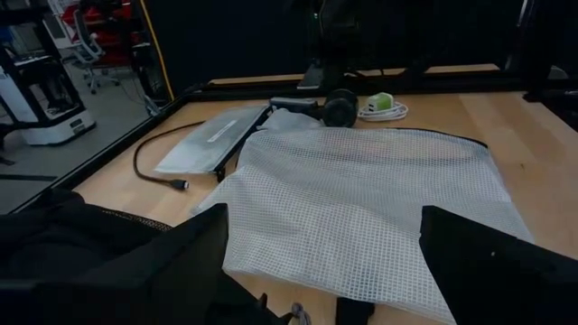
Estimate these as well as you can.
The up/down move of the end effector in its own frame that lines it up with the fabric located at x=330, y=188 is 4 inches down.
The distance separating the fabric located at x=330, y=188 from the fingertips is 10 inches.
